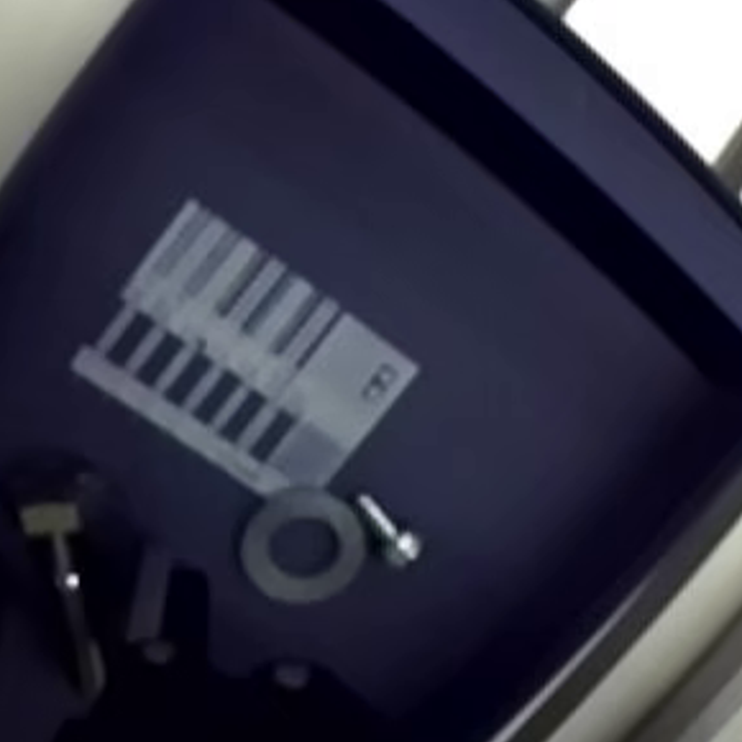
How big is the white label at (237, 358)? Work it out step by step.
Actual size ≈ 5.0 cm
Endpoints: (129, 282), (359, 445)
Apparent size = √((359 − 129)² + (445 − 282)²) = 282 px
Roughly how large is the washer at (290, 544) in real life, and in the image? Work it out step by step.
Actual size ≈ 2.3 cm
Endpoints: (241, 544), (364, 544)
Apparent size = 364 − 241 = 123 px
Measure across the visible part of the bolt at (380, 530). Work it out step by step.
Actual size ≈ 1.3 cm
Endpoints: (358, 512), (413, 558)
Apparent size = √((413 − 358)² + (558 − 512)²) = 72 px
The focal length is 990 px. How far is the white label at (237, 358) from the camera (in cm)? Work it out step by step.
Distance from the camera = focal length × actual size / apparent size = 990 × 5.0 / 282 = 17.6 cm
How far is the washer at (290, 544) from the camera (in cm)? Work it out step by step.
Distance from the camera = focal length × actual size / apparent size = 990 × 2.3 / 123 = 18.5 cm
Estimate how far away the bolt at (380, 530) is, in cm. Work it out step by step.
Distance from the camera = focal length × actual size / apparent size = 990 × 1.3 / 72 = 17.9 cm
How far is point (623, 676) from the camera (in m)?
0.213
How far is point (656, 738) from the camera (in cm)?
21.4
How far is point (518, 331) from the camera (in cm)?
16.8
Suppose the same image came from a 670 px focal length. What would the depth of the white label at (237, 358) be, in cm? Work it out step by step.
Distance from the camera = focal length × actual size / apparent size = 670 × 5.0 / 282 = 11.9 cm
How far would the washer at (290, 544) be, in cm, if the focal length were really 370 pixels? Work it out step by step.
Distance from the camera = focal length × actual size / apparent size = 370 × 2.3 / 123 = 6.9 cm
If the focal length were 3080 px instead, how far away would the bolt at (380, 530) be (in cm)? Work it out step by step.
Distance from the camera = focal length × actual size / apparent size = 3080 × 1.3 / 72 = 55.6 cm
